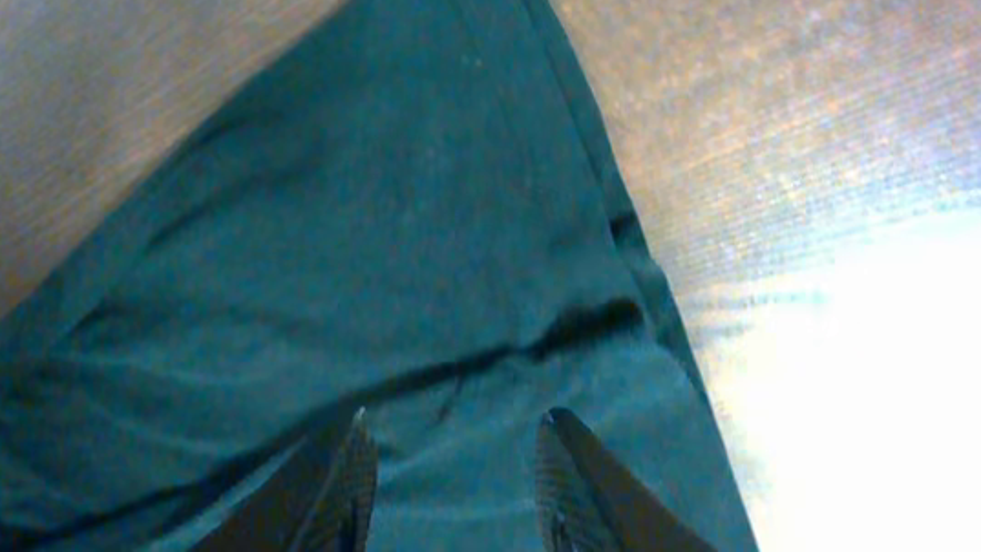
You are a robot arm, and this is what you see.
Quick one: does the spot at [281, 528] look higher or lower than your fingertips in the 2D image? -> lower
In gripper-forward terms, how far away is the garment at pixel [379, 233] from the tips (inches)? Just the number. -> 6.5
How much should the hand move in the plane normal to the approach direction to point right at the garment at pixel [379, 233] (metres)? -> left by 0.032 and down by 0.042
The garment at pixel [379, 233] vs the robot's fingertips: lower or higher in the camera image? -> higher
